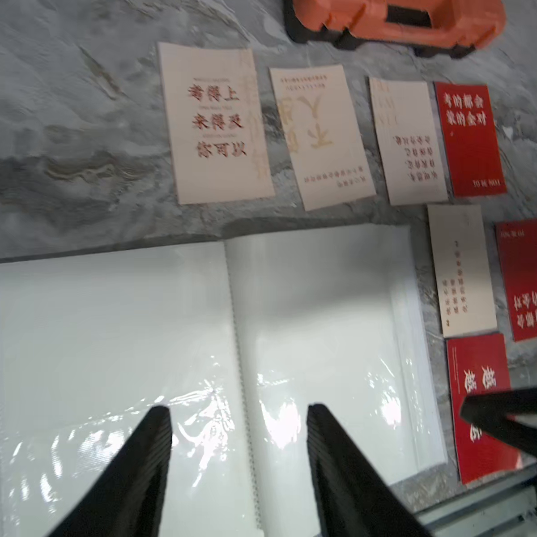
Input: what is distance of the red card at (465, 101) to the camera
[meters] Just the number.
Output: 0.396
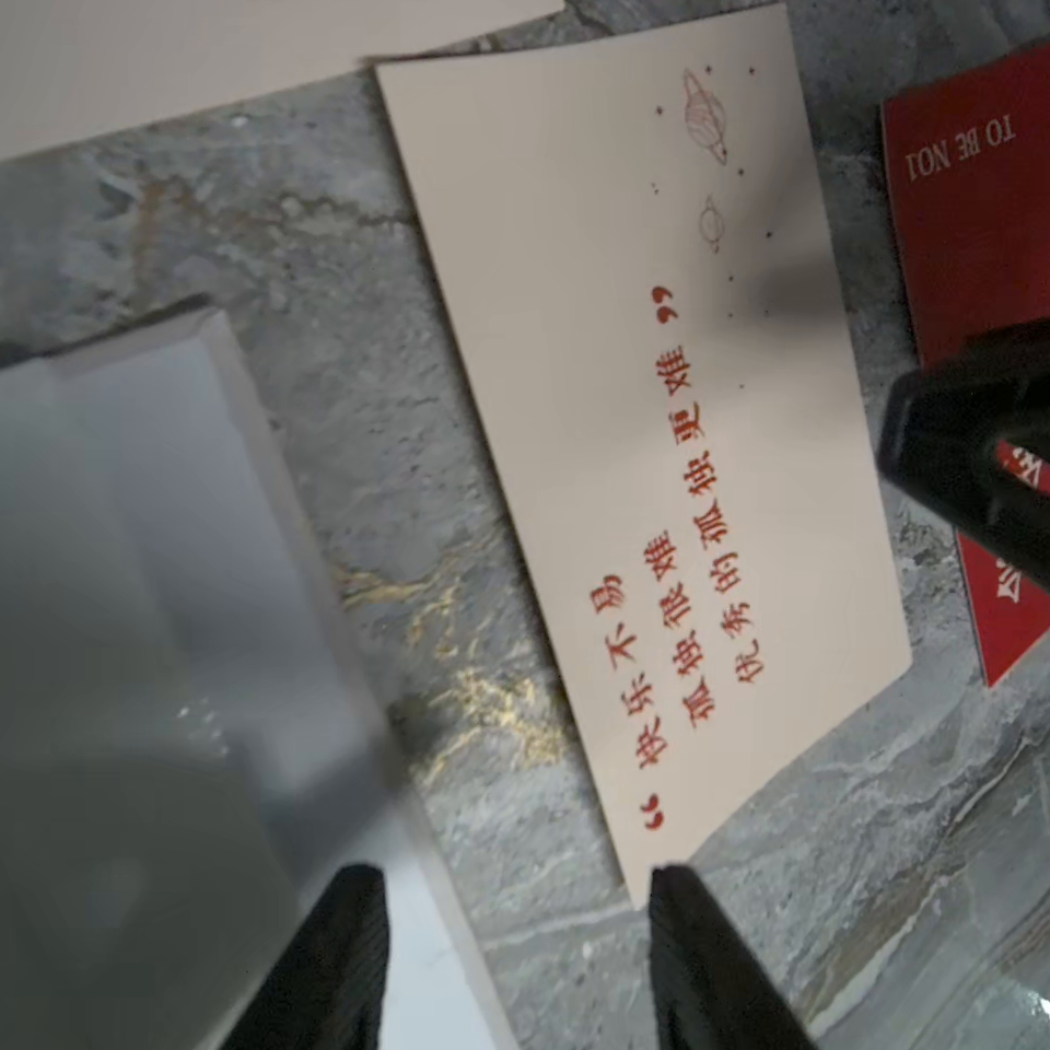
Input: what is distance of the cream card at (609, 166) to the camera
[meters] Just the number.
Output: 0.133
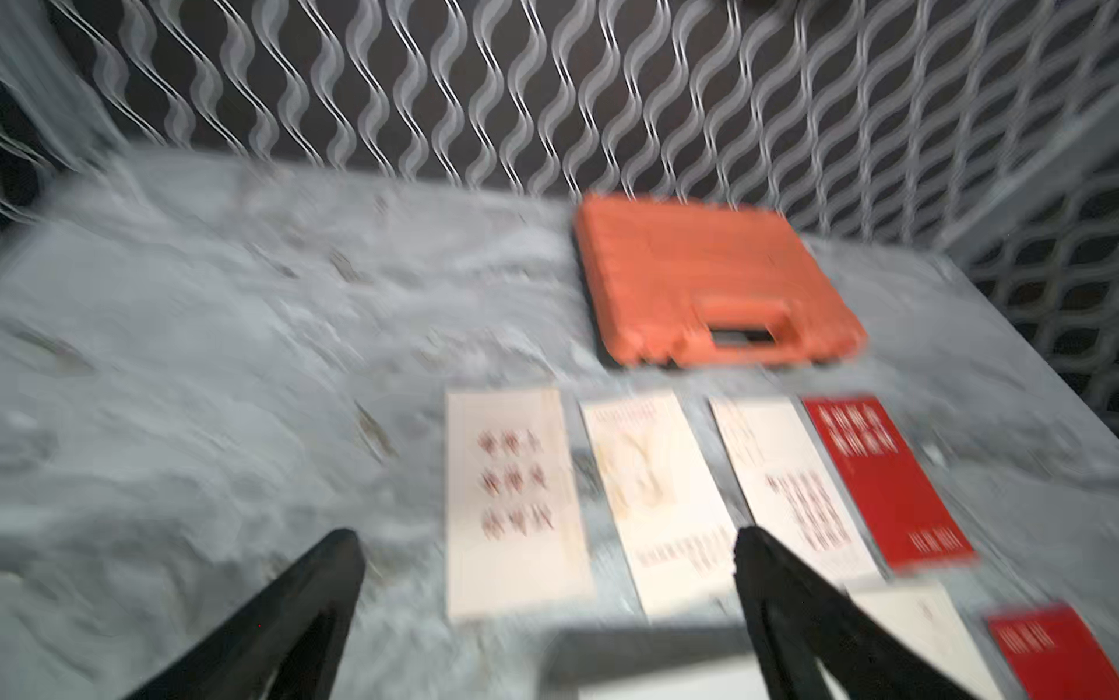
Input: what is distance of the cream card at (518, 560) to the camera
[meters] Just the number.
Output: 0.259
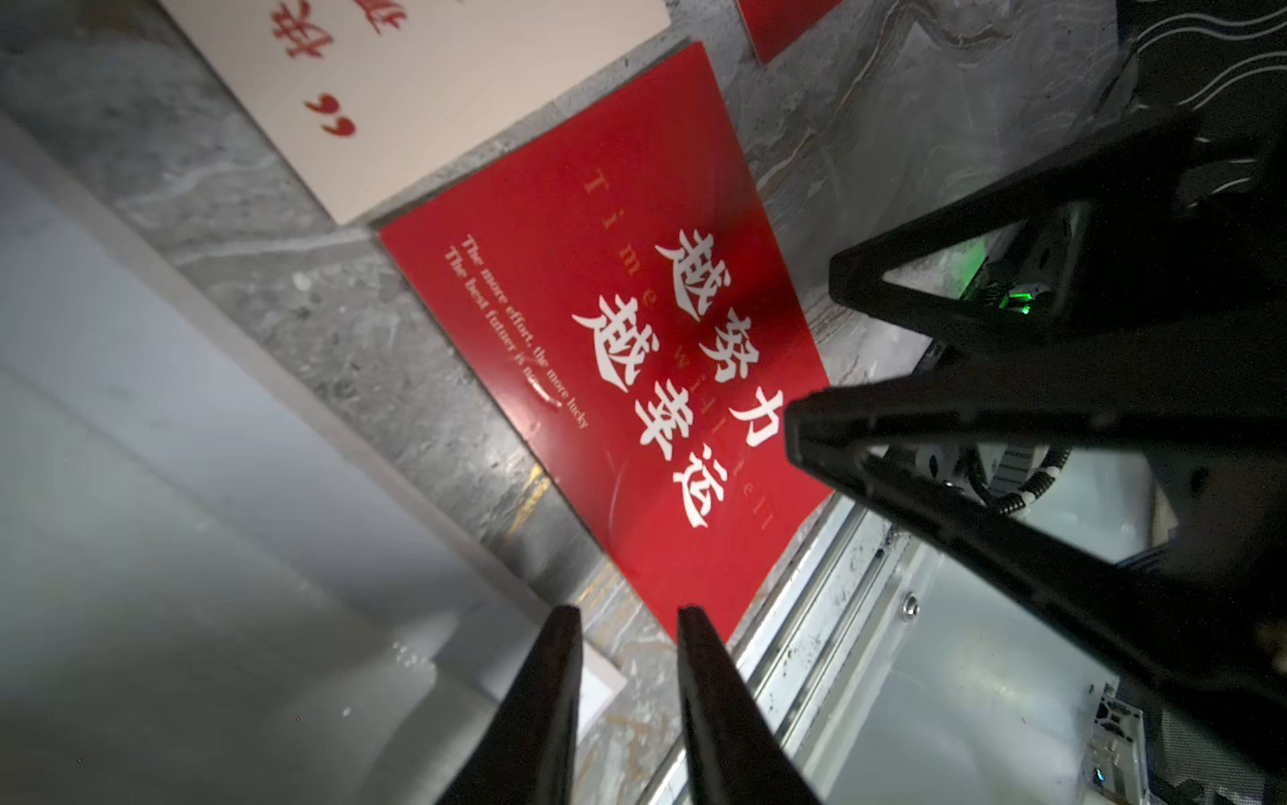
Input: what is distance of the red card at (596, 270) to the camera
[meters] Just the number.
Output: 0.110
